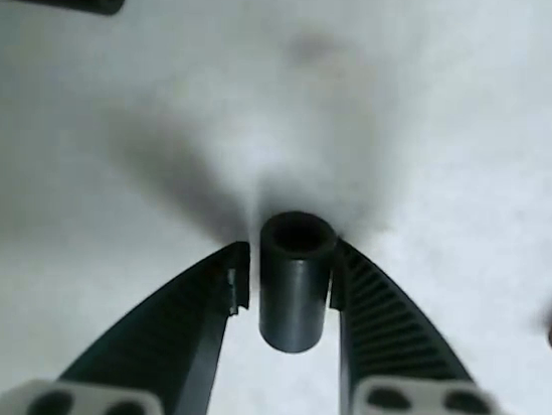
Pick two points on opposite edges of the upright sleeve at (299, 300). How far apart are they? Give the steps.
True size ~ 4.5 cm
Edge pixels: (299, 212), (299, 353)
Size in the image = 353 - 212 = 141 px
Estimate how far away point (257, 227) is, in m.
0.148
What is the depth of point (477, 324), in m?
0.165
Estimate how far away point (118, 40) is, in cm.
11.5
